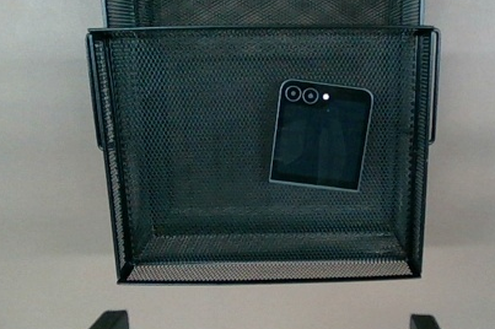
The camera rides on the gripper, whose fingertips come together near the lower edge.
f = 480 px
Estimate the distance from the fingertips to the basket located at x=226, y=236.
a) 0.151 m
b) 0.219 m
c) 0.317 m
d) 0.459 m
c) 0.317 m
